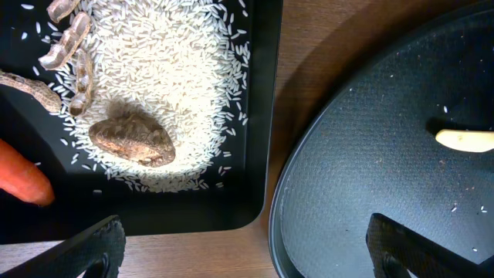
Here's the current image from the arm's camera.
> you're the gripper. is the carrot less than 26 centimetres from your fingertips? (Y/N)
Y
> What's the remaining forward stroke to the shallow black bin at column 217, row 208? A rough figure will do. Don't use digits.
nine centimetres
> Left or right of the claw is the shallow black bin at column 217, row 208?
left
